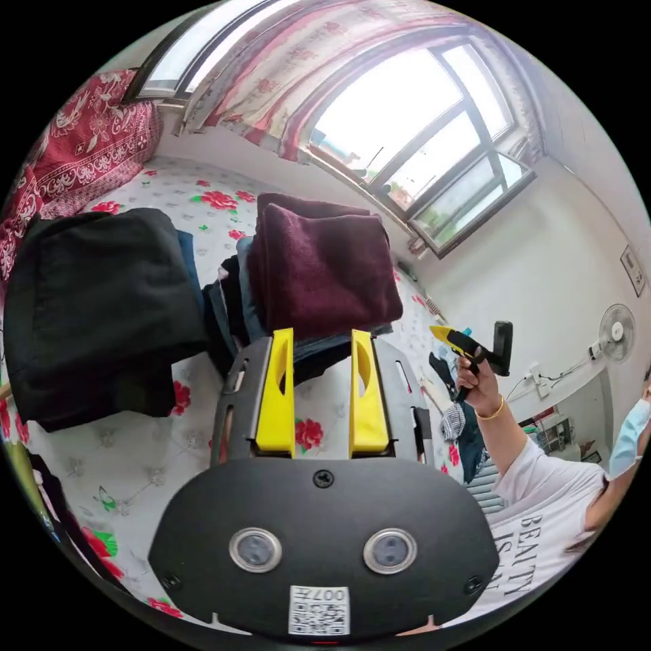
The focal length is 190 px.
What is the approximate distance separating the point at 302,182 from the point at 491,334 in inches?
74.94

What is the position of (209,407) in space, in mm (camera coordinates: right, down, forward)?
(-209, 136, 285)

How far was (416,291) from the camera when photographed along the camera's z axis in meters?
1.653

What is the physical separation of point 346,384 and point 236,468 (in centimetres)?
48.8

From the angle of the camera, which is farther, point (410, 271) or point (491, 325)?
point (410, 271)

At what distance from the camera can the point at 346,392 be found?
0.497m

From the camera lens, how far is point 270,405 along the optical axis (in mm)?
72

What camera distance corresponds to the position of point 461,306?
1563 mm

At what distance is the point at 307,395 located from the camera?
16.72 inches

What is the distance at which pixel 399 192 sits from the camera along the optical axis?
1.472 metres

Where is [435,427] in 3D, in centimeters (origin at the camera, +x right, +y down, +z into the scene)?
(44.5, 39.9, 65.1)

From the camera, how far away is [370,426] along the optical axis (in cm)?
6.7

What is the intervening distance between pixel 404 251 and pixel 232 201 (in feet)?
5.299

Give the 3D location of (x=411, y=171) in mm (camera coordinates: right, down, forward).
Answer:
(771, -1448, 1282)

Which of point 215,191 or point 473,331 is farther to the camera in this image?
point 473,331

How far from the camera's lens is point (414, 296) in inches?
60.48

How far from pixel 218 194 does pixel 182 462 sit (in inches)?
37.71

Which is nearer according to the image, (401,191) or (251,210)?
(251,210)

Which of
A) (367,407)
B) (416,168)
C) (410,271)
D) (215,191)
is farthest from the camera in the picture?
(410,271)

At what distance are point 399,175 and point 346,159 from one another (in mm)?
550

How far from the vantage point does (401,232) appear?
1516 millimetres

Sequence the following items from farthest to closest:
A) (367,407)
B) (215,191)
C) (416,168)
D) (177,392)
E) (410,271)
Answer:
(410,271) > (416,168) > (215,191) > (177,392) > (367,407)

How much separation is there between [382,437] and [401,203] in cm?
212.5
